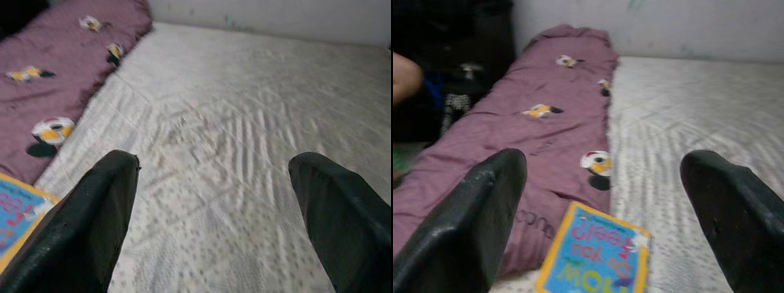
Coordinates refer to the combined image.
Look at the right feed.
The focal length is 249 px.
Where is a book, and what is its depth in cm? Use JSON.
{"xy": [598, 256], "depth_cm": 40.6}
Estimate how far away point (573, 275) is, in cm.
37.0
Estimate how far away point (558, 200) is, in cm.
48.2
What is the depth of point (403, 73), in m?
0.974
